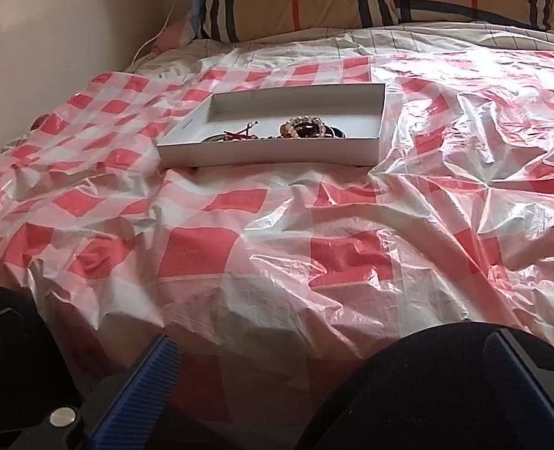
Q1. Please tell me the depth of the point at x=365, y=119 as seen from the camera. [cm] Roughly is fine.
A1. 51 centimeters

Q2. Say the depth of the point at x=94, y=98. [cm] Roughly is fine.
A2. 83 centimeters

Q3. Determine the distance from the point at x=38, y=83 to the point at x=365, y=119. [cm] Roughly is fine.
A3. 90 centimeters

